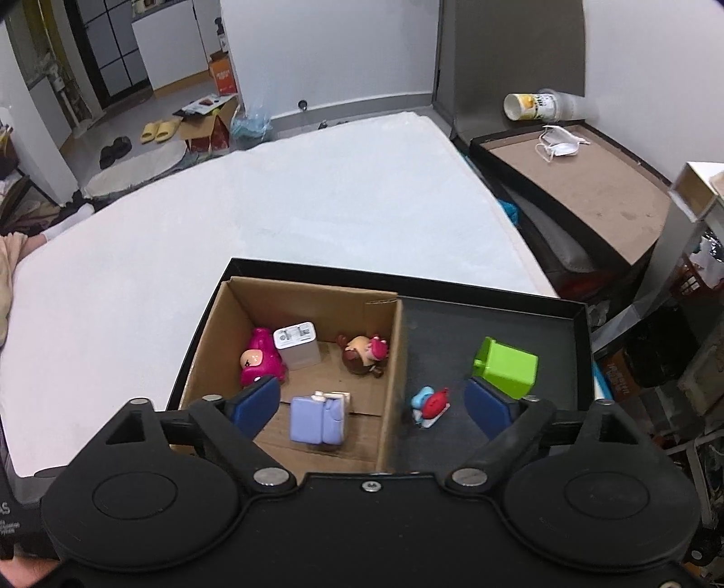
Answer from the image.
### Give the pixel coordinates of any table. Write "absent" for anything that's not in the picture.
<272, 217>

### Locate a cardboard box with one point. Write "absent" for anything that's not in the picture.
<312, 290>

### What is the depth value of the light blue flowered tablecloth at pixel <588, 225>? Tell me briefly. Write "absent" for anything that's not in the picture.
absent

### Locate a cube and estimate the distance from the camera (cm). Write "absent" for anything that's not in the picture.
<507, 367>, 26.0 cm

